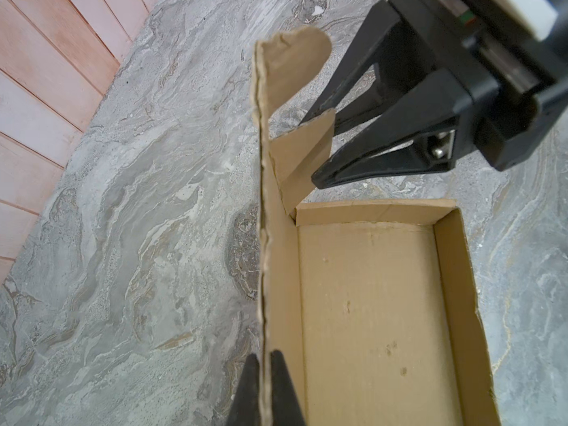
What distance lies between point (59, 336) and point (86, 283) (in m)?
0.068

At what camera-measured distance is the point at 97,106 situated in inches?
17.63

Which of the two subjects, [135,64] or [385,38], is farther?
[135,64]

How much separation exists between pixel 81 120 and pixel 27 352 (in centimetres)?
33.0

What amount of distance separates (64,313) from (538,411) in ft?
1.799

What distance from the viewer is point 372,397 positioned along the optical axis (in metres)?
0.293

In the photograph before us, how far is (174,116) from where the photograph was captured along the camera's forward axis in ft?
1.391

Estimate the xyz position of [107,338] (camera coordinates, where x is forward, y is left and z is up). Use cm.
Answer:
(33.2, 22.6, -15.0)

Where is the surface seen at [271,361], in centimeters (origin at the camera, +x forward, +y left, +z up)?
(8.5, 0.4, -4.3)

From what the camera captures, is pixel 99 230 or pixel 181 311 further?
pixel 99 230

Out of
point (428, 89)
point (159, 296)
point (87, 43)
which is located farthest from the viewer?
point (87, 43)

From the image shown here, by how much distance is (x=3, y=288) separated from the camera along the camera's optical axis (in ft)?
1.178

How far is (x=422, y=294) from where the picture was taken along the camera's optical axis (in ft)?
1.065

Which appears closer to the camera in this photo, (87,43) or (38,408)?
(38,408)

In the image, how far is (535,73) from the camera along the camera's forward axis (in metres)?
0.113

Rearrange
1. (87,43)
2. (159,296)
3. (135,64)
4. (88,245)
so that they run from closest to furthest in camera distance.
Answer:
(159,296), (88,245), (87,43), (135,64)

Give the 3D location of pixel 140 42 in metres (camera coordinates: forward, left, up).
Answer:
(0.476, 0.262, 0.290)

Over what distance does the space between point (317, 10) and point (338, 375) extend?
50.8 cm

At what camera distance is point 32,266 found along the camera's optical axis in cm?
36.6

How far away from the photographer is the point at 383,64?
0.157m

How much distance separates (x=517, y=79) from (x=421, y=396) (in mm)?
293

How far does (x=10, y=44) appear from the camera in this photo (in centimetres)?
32.0

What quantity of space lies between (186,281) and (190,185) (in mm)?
127
